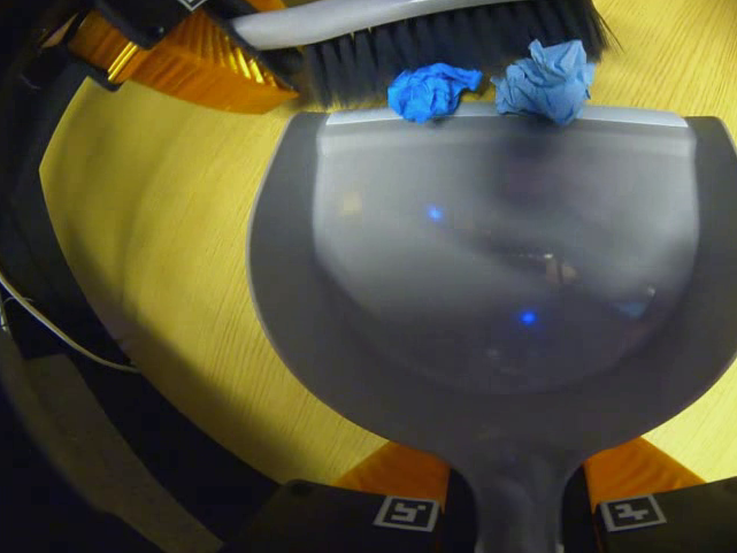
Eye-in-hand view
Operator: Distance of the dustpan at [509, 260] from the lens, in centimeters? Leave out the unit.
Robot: 13.5
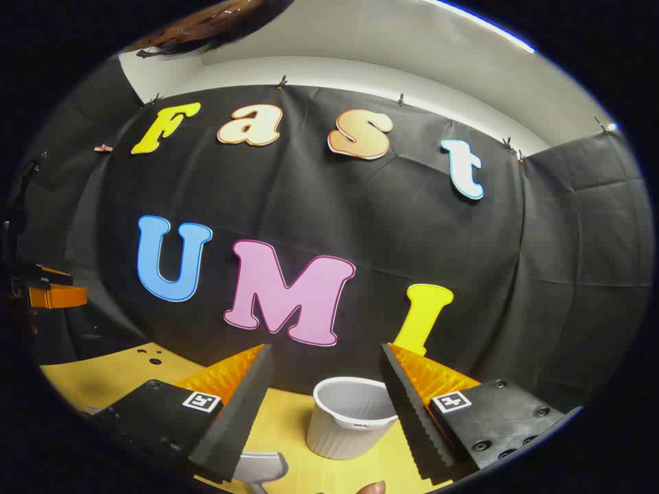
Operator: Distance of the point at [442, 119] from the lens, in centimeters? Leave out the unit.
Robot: 63.4
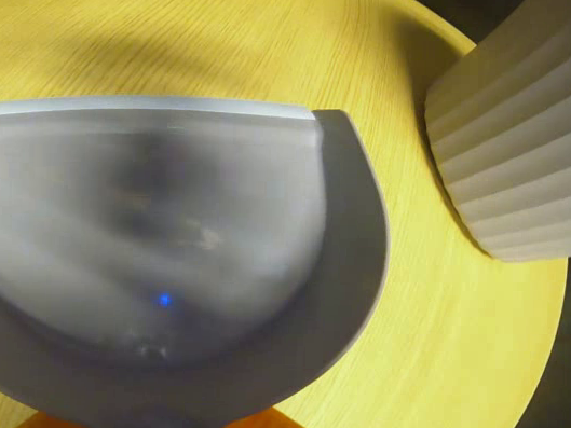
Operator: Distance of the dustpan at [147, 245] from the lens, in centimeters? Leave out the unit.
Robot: 14.1
